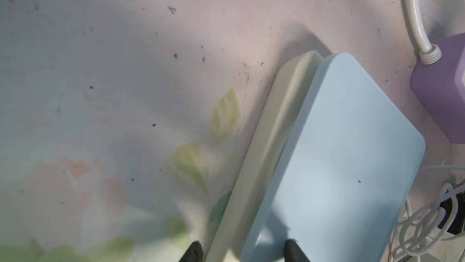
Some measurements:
Seen from the gripper's frame, the fingertips reach the purple power strip by moving 0.180 meters right, 0.065 meters up and 0.110 meters forward.
